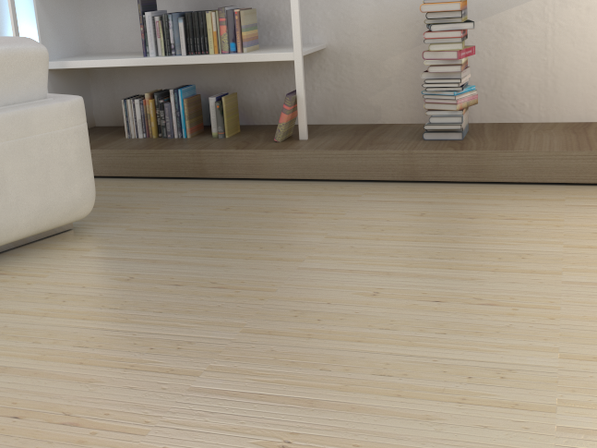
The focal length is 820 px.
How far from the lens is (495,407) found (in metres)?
1.94

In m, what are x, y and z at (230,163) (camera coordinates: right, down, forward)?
(-0.36, -0.32, 4.25)

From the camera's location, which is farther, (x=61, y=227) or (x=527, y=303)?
(x=61, y=227)

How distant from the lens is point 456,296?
2597mm

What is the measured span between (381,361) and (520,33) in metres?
2.68

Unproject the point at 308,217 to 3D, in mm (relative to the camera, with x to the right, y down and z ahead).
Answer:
(43, -29, 3537)

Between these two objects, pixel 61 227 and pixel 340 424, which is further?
pixel 61 227

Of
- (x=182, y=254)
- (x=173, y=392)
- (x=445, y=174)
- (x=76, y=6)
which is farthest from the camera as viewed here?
(x=76, y=6)

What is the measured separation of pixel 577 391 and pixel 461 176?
201 centimetres

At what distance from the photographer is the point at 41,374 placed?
2.25 metres

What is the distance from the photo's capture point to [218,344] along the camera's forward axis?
2366 millimetres

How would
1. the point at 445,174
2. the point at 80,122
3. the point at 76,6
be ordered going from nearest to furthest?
1. the point at 80,122
2. the point at 445,174
3. the point at 76,6

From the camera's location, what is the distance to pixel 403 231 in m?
3.26

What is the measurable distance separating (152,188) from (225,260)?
1285 mm

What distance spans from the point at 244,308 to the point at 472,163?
1698 mm

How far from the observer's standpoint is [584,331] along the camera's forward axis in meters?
2.30

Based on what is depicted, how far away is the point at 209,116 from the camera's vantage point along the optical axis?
4994 millimetres

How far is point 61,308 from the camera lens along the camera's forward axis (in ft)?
8.89

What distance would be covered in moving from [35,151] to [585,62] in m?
2.78

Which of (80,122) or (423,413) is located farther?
(80,122)

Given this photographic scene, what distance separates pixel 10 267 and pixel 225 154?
142 cm

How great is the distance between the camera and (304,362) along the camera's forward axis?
2.22 meters

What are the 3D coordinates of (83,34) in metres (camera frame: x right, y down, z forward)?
(-1.35, -1.19, 5.09)
